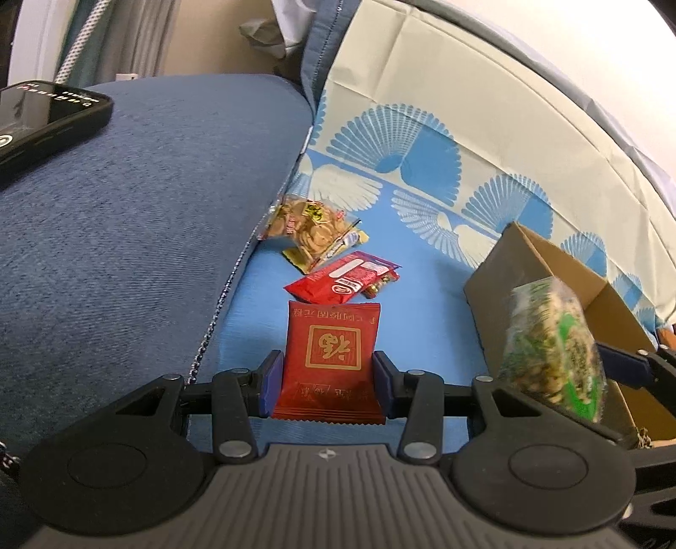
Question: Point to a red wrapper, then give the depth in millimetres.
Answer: (342, 281), 326 millimeters

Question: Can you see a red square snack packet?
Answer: yes

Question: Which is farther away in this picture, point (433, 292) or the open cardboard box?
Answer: point (433, 292)

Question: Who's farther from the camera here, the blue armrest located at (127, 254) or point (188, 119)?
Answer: point (188, 119)

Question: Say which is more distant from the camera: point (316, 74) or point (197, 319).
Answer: point (316, 74)

